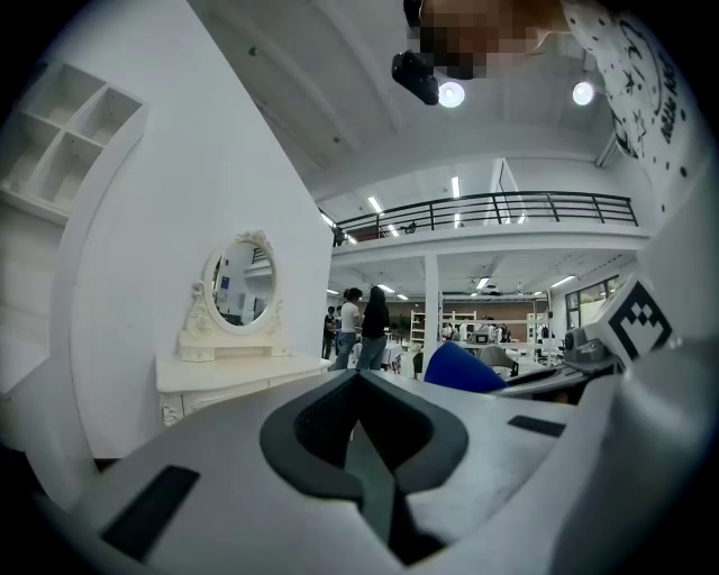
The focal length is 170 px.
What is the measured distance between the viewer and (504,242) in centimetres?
228.9

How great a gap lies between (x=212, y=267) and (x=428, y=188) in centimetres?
541.8

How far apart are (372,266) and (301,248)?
2.850 m

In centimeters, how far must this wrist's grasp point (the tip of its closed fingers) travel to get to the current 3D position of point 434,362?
10.6

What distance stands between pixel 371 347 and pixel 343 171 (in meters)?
4.684

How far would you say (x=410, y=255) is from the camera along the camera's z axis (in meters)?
3.200

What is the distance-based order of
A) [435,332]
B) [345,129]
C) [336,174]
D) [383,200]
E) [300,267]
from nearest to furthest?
[300,267]
[435,332]
[345,129]
[336,174]
[383,200]

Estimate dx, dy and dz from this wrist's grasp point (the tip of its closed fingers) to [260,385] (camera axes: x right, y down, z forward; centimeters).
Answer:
(-46.4, 41.3, 56.0)

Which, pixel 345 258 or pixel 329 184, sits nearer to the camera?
pixel 345 258

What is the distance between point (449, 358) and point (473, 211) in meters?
3.967

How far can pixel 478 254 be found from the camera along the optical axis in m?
2.684

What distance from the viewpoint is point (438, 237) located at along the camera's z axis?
290.5 centimetres

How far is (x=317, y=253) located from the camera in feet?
5.466

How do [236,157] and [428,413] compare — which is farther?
[236,157]

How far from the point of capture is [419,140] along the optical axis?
318.4 cm

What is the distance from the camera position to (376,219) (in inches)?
152.87

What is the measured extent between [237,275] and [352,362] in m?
2.203

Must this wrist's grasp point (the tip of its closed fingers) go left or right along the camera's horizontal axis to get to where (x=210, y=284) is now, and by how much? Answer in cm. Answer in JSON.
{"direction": "left", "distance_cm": 84.4}

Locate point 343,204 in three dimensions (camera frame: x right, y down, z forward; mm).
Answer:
(-472, -2772, 5412)

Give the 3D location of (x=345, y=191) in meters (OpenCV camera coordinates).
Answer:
(-0.345, -2.815, 4.623)

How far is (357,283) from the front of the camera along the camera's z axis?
5.334 m

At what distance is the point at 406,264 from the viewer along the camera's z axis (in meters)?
3.803

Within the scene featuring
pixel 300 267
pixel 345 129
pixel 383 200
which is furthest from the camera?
pixel 383 200

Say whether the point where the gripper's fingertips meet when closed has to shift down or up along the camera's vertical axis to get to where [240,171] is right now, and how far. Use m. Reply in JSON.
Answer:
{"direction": "up", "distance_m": 0.864}

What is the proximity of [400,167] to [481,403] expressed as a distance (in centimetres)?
510.3

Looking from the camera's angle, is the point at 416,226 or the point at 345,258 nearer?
the point at 416,226

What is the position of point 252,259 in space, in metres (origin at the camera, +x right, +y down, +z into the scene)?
(-0.733, -0.187, 1.073)
